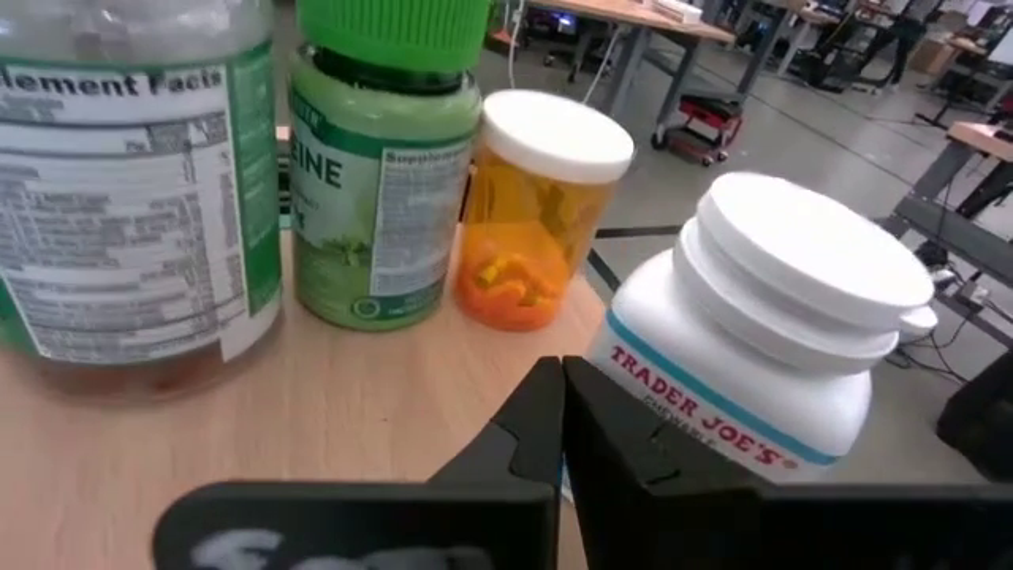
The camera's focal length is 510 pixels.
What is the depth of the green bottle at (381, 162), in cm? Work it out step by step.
Physical span ≈ 4.3 cm
Endpoints: (291, 155), (468, 169)
Span in pixels = √((468 - 291)² + (169 - 155)²) = 178 px
Distance from the camera = focal length × physical span / span in pixels = 510 × 4.3 / 178 = 12.3 cm
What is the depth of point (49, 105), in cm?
7.4
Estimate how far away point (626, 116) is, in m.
3.342
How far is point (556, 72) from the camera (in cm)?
371.1
